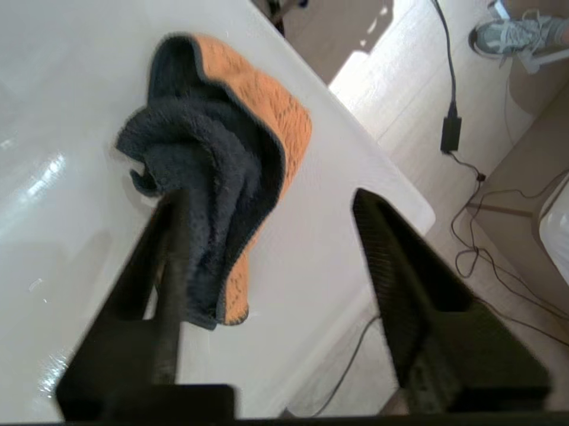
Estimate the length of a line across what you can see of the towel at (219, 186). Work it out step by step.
Real span ≈ 9.2 cm
Opposite edges: (119, 151), (275, 206)
Span in the image = sqrt((275 - 119)^2 + (206 - 151)^2) = 165 px
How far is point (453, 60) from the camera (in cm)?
119.5
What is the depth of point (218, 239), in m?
0.198
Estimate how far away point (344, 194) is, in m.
0.263
